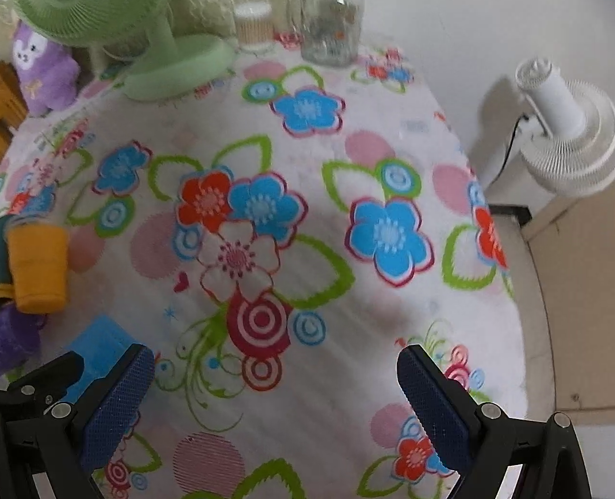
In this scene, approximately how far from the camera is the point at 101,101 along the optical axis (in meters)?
0.332

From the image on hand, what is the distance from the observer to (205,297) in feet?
0.725

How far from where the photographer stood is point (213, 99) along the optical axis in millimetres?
320

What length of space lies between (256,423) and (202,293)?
4.34 inches

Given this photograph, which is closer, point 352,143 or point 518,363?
point 518,363

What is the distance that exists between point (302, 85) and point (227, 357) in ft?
1.053

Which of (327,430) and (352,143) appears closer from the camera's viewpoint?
(327,430)

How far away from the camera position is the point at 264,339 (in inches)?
8.26

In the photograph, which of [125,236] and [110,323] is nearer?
[110,323]

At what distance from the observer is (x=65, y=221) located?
0.245 metres

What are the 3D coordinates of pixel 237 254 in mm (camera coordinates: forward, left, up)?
(236, 56, -4)

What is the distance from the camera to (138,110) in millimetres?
316

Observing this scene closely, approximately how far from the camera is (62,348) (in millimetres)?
191

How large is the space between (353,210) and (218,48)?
1.056ft

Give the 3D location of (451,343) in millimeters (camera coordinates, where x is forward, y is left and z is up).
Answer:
(213, -120, -75)

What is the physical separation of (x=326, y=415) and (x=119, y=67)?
0.600 meters

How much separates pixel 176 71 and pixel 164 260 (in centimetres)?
28.0

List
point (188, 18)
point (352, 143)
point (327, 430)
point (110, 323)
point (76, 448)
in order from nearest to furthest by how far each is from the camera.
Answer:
point (76, 448) → point (110, 323) → point (327, 430) → point (352, 143) → point (188, 18)

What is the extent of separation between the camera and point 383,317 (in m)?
0.221

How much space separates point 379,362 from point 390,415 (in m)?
0.043

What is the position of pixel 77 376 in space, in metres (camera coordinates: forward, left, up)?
(0.112, 0.122, -0.068)

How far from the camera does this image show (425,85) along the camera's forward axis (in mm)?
353

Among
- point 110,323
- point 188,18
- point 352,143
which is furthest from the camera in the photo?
point 188,18
